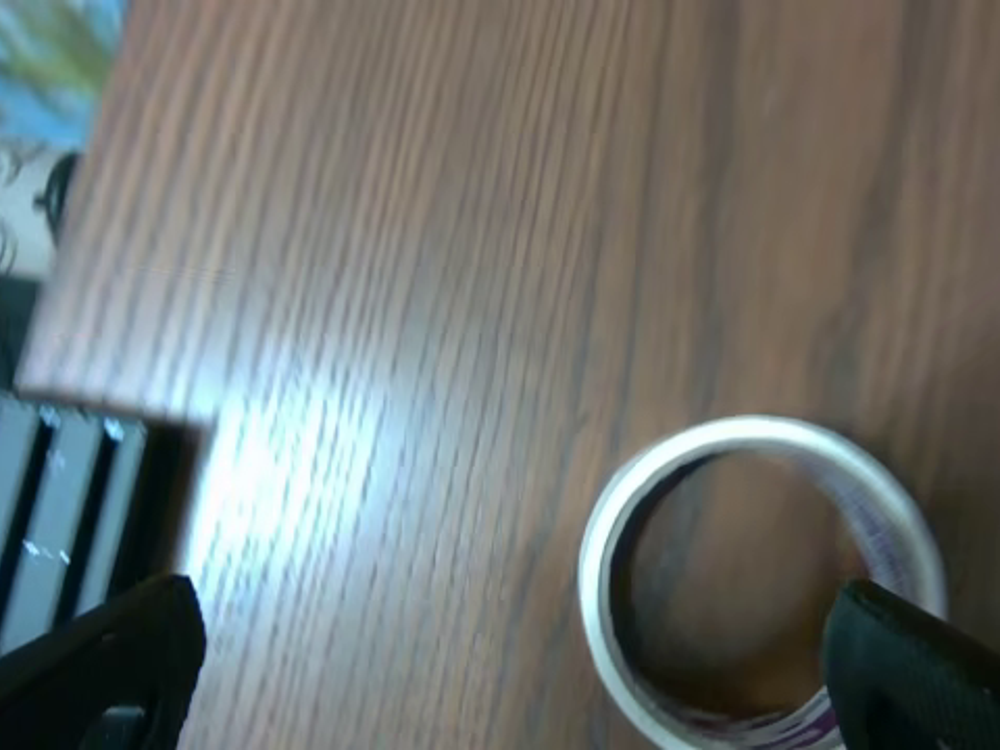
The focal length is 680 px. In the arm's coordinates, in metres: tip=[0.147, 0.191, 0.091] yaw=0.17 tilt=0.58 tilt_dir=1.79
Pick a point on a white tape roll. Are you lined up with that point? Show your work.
White tape roll: pixel (888, 528)
Going straight down, the gripper lands at: (515, 535)
Gap right in the picture ~ 0.100 m
Gap up in the picture ~ 0.004 m
Picture right, in the arm's axes = (cos(yaw), sin(yaw)) = (cos(0.17), sin(0.17)) = (0.986, 0.169)
Picture up, in the arm's axes = (-sin(yaw), cos(yaw)) = (-0.169, 0.986)
Move = gap right * picture right + gap up * picture up = 0.100 * (0.986, 0.169) + 0.004 * (-0.169, 0.986) = (0.098, 0.021) m
Target = tip + move = (0.147, 0.191) + (0.098, 0.021) = (0.245, 0.212) m
Distance to move = sqrt(0.098**2 + 0.021**2) = 0.100 m
Lined up (within 0.02 m)? 0.100 >= 0.02, so no
